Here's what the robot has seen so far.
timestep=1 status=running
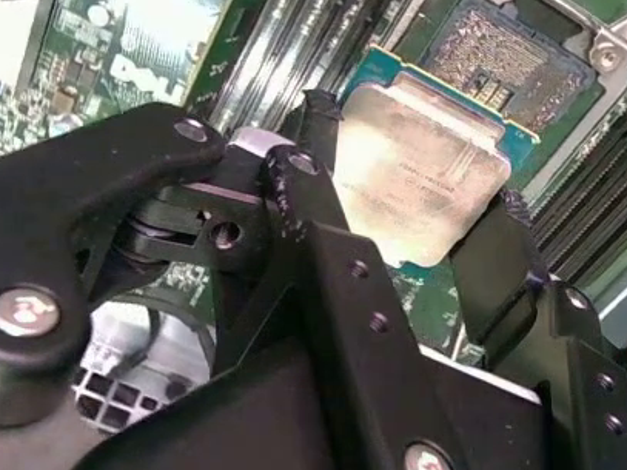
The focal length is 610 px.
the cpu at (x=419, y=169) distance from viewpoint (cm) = 14.1
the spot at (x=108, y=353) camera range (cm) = 30.3
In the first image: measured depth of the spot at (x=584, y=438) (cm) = 7.7
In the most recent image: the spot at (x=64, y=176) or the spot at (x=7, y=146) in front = spot at (x=64, y=176)
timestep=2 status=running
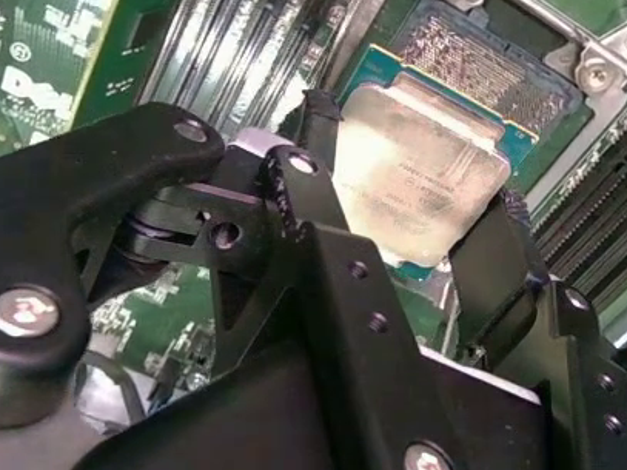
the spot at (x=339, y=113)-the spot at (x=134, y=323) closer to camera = spot at (x=339, y=113)
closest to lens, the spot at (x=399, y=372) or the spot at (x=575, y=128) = spot at (x=399, y=372)
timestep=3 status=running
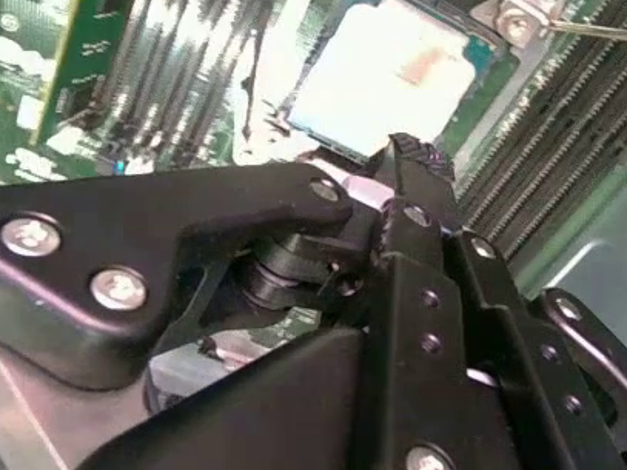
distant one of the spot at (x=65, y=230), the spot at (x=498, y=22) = spot at (x=498, y=22)
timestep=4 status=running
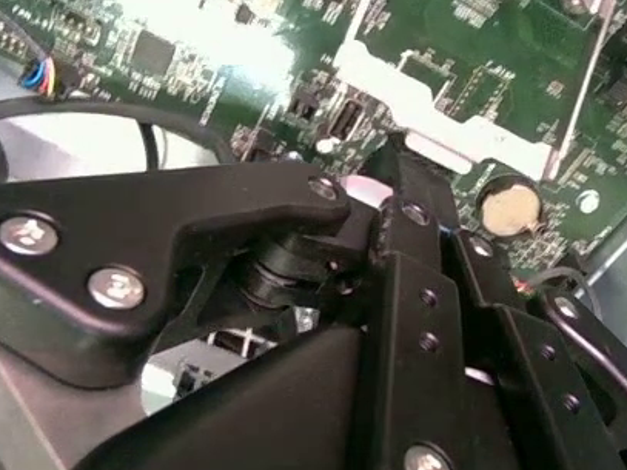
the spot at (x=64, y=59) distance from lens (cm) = 18.6
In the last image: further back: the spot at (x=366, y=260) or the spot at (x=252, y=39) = spot at (x=252, y=39)
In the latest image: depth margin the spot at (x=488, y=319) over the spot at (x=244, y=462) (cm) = 3.8
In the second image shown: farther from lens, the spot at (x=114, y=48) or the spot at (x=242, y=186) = spot at (x=114, y=48)
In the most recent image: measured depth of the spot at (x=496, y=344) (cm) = 9.6
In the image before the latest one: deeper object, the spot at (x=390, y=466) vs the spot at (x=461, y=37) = spot at (x=461, y=37)
